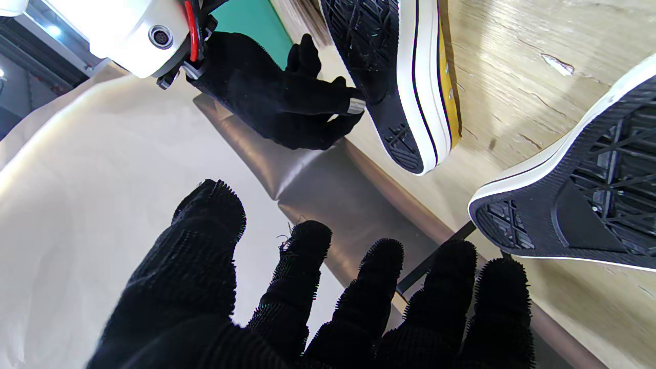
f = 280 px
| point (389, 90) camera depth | 221 mm |
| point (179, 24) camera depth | 174 mm |
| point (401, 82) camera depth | 207 mm |
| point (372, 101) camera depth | 252 mm |
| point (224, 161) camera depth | 705 mm |
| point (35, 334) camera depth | 580 mm |
